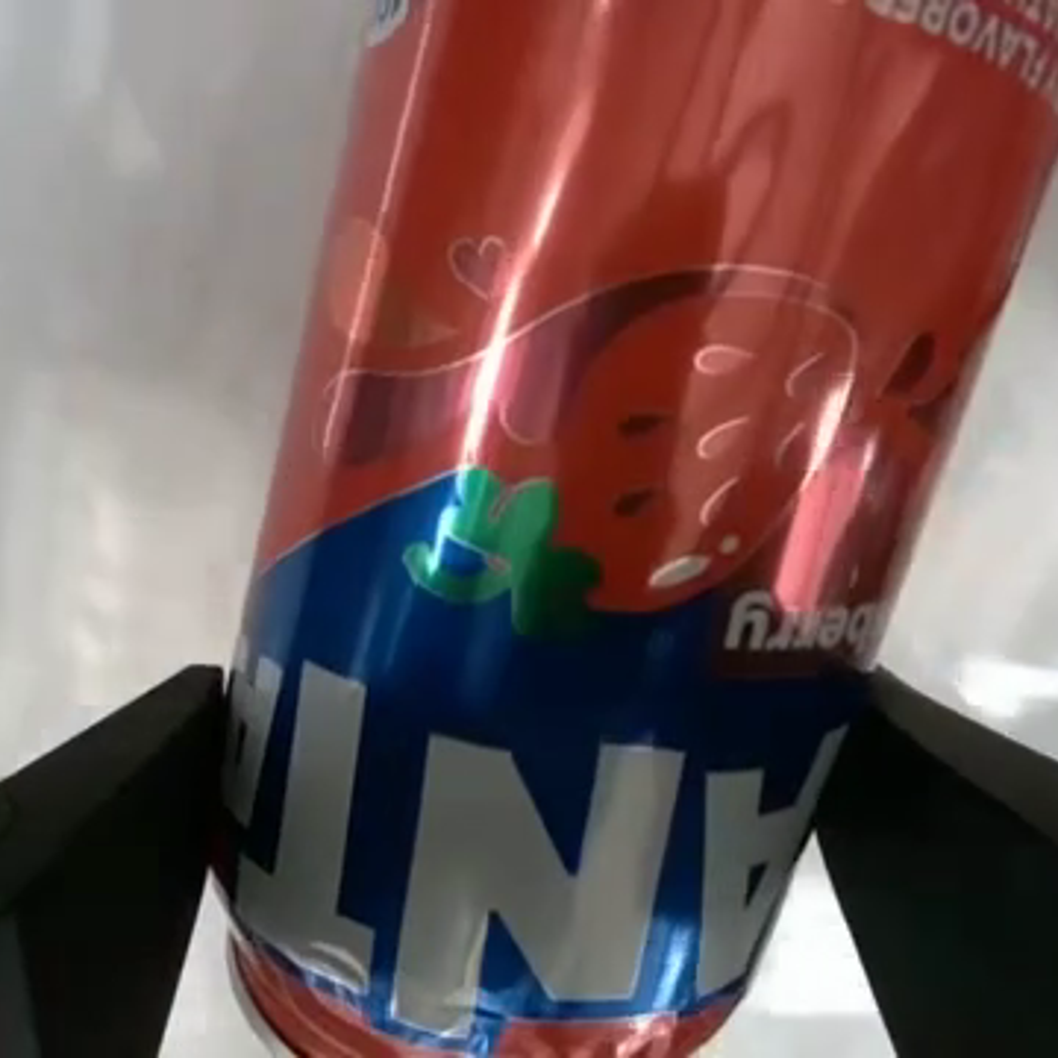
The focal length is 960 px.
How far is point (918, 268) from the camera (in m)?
0.07
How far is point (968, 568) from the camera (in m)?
0.19
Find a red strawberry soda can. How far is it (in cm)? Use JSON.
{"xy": [683, 207], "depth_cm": 6.3}
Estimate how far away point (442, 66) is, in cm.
6.8
